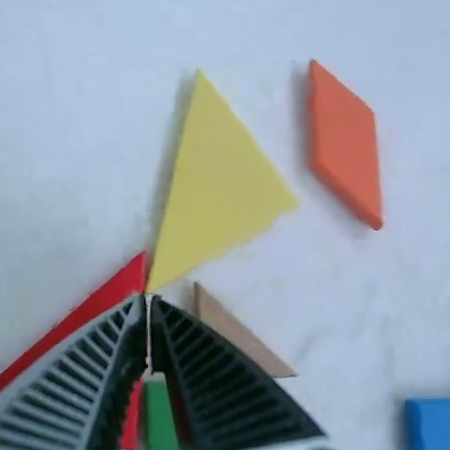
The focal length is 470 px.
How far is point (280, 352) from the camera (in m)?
0.162
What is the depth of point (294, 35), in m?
0.197
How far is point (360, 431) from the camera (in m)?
0.156
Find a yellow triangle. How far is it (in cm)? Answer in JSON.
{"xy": [215, 187], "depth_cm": 16.8}
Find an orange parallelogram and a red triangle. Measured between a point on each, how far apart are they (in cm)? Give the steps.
Orange parallelogram: at (346, 144), depth ≈ 17.7 cm
Red triangle: at (113, 291), depth ≈ 15.7 cm
Difference in the image plane ≈ 10.0 cm
Depth difference = 17.7 - 15.7 = 2.0 cm
Total distance = √(difference in the image plane² + depth difference²) = √(10.0² + 2.0²) = 10.2 cm
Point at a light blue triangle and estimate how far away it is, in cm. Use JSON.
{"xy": [448, 436], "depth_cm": 15.2}
